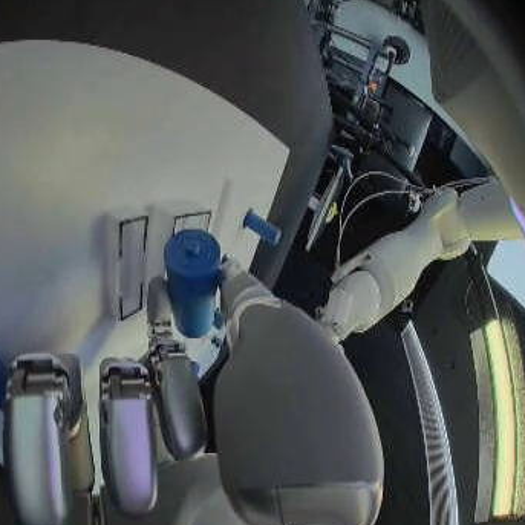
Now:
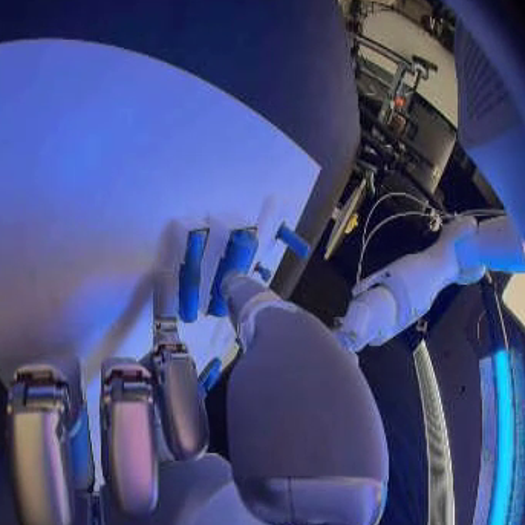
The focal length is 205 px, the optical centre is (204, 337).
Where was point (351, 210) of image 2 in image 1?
[330, 199]
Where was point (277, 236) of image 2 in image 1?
[245, 224]
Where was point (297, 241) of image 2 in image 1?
[269, 228]
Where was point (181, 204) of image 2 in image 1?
[116, 193]
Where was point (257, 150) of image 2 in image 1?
[208, 128]
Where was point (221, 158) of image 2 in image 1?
[161, 138]
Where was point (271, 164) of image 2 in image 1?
[228, 143]
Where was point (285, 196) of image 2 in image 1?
[250, 180]
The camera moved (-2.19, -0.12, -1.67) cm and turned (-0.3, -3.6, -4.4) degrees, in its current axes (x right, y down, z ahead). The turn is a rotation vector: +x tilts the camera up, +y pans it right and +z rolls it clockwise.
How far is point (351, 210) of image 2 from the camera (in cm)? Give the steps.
In image 1: (330, 199)
Lens distortion: too large to triangulate
Depth by eye ≈ 116.3 cm
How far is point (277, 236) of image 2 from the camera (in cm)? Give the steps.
In image 1: (245, 224)
Lens distortion: too large to triangulate
Depth by eye ≈ 23.6 cm
